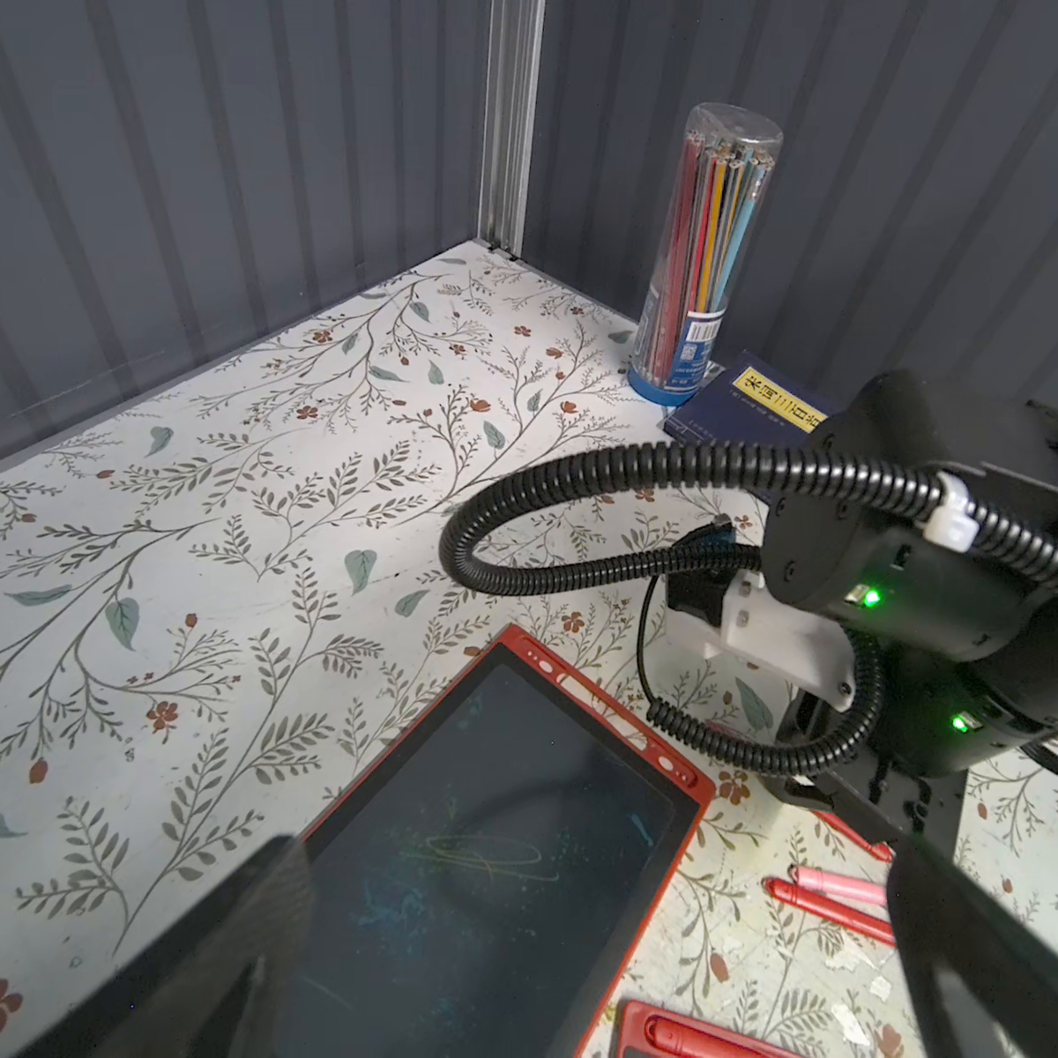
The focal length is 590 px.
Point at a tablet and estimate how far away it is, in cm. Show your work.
Pixel: (497, 853)
Opposite edges: (332, 807), (626, 960)
Size in pixels = sqrt((626 - 332)^2 + (960 - 807)^2) = 331 px
True size: about 14.6 cm
Distance = focal length * true size / size in pixels = 590 * 14.6 / 331 = 26.0 cm
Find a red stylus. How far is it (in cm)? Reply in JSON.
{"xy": [785, 890], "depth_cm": 29.0}
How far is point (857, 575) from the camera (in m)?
0.15
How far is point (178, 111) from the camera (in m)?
0.38
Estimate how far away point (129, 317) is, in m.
0.41
